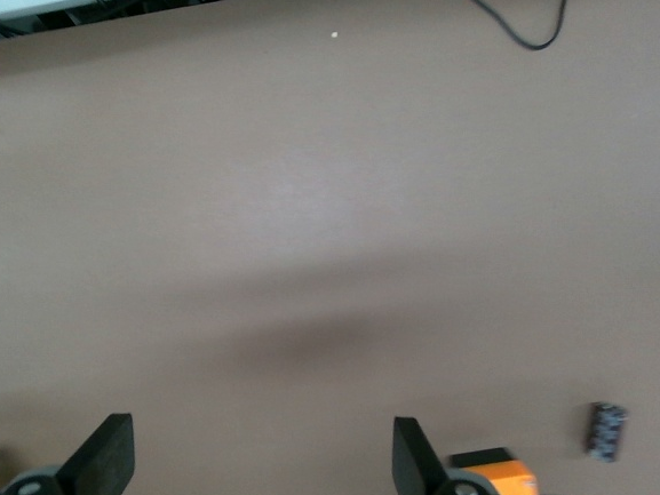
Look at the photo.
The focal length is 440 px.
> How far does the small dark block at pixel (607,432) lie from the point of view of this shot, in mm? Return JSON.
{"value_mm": 507}
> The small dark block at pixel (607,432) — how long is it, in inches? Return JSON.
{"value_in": 2.7}
